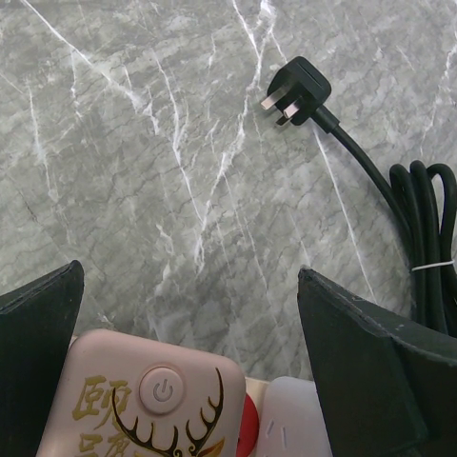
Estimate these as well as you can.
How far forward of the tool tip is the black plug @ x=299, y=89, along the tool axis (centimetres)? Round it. About 14 centimetres
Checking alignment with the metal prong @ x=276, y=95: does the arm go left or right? Right
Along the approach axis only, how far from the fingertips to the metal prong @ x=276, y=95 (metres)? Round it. About 0.15 metres
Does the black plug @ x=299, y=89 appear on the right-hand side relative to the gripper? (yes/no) Yes
